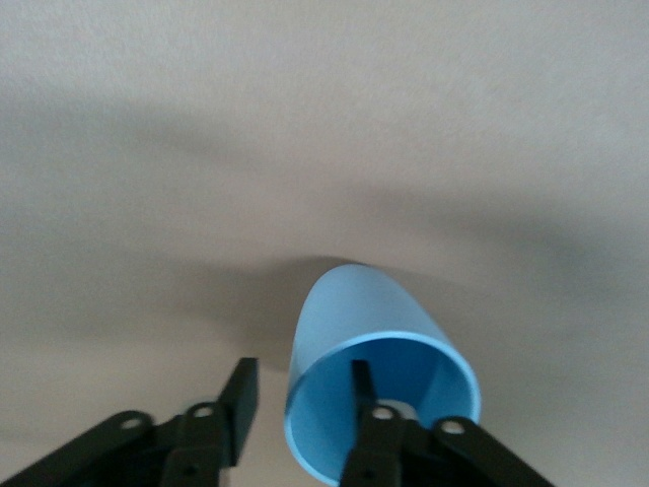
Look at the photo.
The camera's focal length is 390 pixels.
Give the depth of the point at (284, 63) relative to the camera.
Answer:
Around 20.4 cm.
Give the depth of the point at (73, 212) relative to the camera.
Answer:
Around 22.3 cm.
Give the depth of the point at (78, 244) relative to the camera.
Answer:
Around 22.9 cm.
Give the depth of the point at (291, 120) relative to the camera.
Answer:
Around 21.4 cm.
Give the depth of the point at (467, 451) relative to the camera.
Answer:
Around 10.0 cm.
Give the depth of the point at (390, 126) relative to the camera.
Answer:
Around 21.7 cm.
